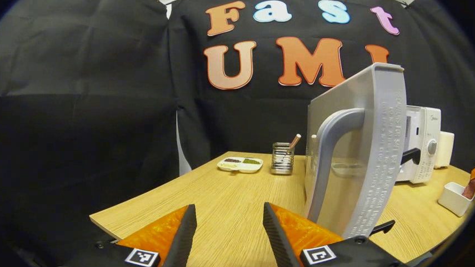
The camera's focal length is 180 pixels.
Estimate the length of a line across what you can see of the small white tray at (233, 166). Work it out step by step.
Actual span ≈ 16.8 cm
Edges: (218, 163), (261, 166)
Apparent span = √((261 − 218)² + (166 − 163)²) = 43 px
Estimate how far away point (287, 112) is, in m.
0.887
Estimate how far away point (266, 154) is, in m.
0.912
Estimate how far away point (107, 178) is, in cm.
65.0
